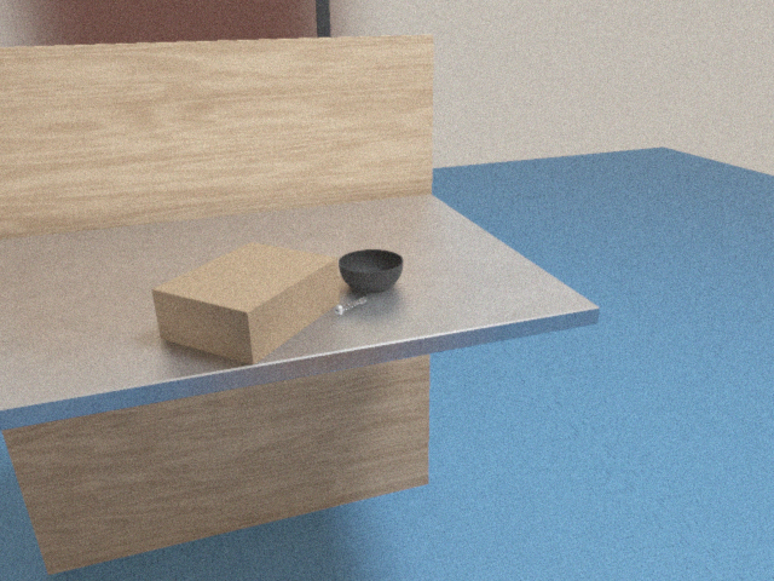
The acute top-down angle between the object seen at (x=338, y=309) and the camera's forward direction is 48°.
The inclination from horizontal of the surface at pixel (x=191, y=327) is 90°.
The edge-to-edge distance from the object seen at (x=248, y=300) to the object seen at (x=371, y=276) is 3.2 centimeters.
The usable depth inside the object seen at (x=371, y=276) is 3.8 centimeters.
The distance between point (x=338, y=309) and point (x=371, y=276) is 8.4 centimeters.
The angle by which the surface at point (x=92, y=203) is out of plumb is 0°.
